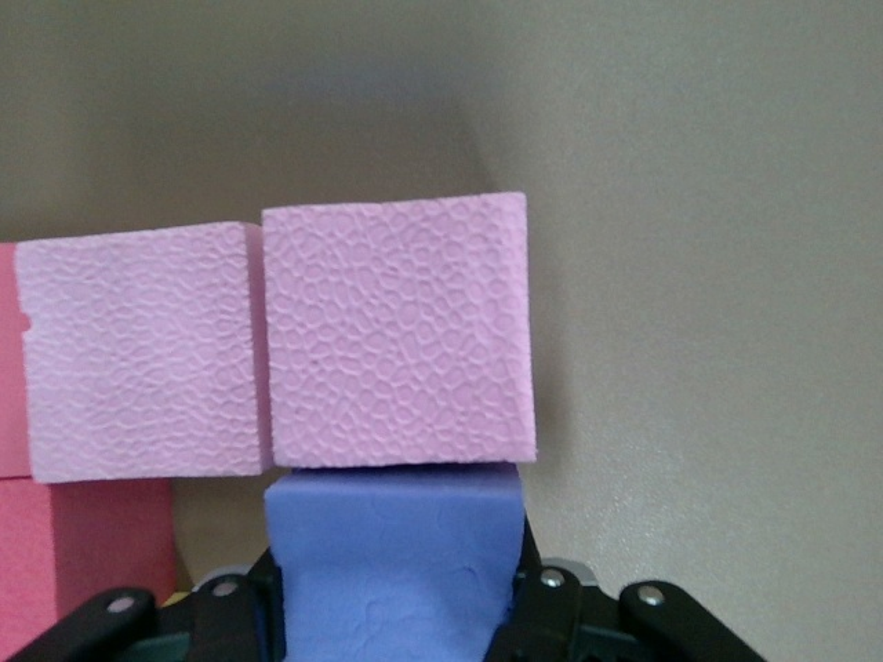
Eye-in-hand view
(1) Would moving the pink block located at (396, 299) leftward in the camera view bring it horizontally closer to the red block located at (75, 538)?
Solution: yes
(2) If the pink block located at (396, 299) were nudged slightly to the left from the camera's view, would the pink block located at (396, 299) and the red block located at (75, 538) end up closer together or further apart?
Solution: closer together
